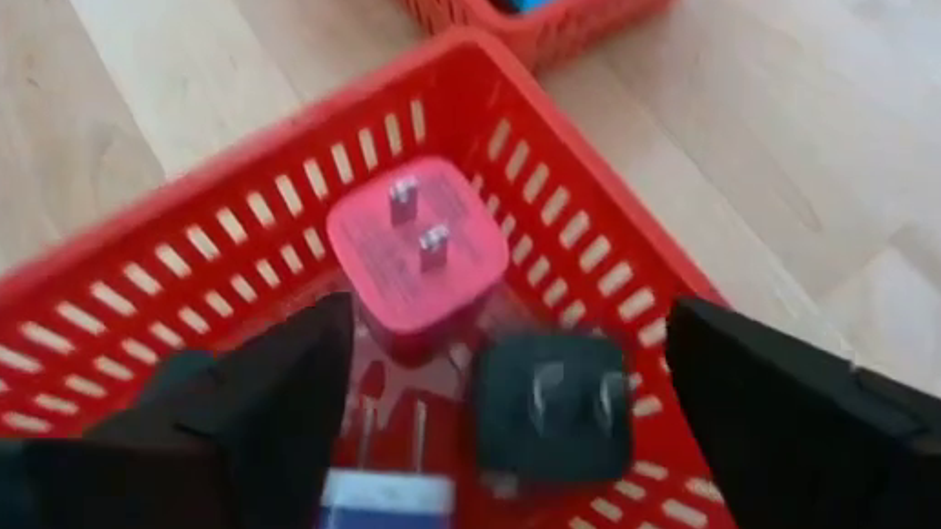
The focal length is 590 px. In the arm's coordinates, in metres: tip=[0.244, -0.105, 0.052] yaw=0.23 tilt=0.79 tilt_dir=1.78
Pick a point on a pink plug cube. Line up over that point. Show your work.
Pink plug cube: at (416, 256)
Where the gripper would land: (498, 334)
Offset right in the picture ~ -0.018 m
Offset up in the picture ~ 0.016 m
Picture right, in the arm's axes = (cos(yaw), sin(yaw)) = (cos(0.23), sin(0.23)) = (0.974, 0.228)
Picture up, in the arm's axes = (-sin(yaw), cos(yaw)) = (-0.228, 0.974)
Move = offset right * picture right + offset up * picture up = -0.018 * (0.974, 0.228) + 0.016 * (-0.228, 0.974) = (-0.021, 0.011) m
New position = tip + move = (0.244, -0.105) + (-0.021, 0.011) = (0.223, -0.094) m
Distance to move = sqrt((-0.021)**2 + 0.011**2) = 0.024 m
Lined up before the move (within 0.02 m)? 0.024 >= 0.02, so no
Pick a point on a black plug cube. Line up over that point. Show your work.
Black plug cube: at (553, 404)
Where the gripper would land: (498, 334)
Offset right in the picture ~ 0.010 m
Offset up in the picture ~ -0.014 m
Picture right, in the arm's axes = (cos(yaw), sin(yaw)) = (cos(0.23), sin(0.23)) = (0.974, 0.228)
Picture up, in the arm's axes = (-sin(yaw), cos(yaw)) = (-0.228, 0.974)
Move = offset right * picture right + offset up * picture up = 0.010 * (0.974, 0.228) + (-0.014) * (-0.228, 0.974) = (0.013, -0.011) m
New position = tip + move = (0.244, -0.105) + (0.013, -0.011) = (0.257, -0.116) m
Distance to move = sqrt(0.013**2 + (-0.011)**2) = 0.017 m
Lined up before the move (within 0.02 m)? 0.017 < 0.02, so yes
